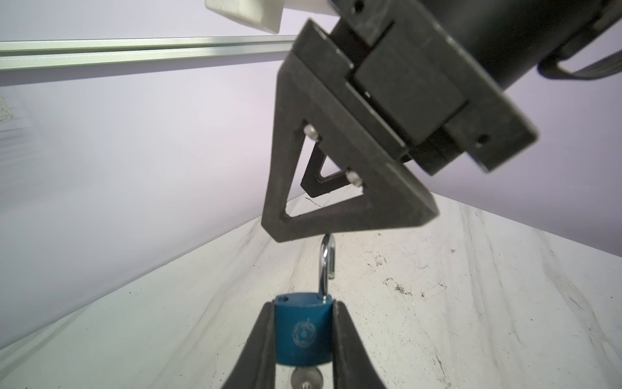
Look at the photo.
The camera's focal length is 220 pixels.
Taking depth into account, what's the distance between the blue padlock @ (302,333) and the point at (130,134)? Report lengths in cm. Around 47.4 cm.
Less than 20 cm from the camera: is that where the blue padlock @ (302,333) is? yes
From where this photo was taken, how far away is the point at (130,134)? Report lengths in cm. About 40.2 cm from the camera.
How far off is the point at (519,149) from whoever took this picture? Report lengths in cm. The camera is 5.7 cm from the point at (519,149).
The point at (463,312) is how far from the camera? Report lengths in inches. Depth: 13.6 in.
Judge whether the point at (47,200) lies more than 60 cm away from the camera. no
